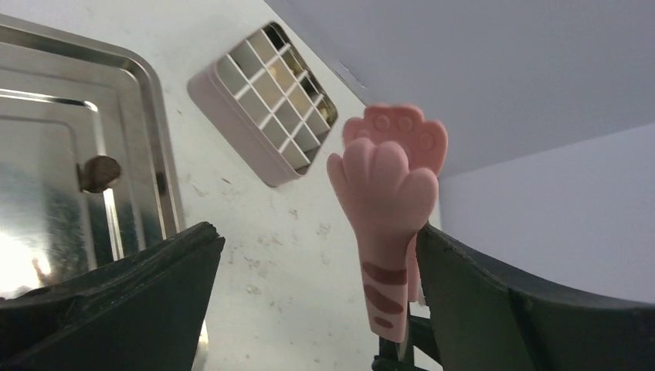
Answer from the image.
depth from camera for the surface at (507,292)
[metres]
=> Somewhere near 0.072 m.
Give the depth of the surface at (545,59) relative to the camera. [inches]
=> 25.7 in from the camera.
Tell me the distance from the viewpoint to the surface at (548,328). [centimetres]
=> Around 5.7 cm.
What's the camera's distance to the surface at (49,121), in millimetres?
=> Roughly 289 mm.
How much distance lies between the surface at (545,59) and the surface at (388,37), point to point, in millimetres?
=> roughly 312 mm
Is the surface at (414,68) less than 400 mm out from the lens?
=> no
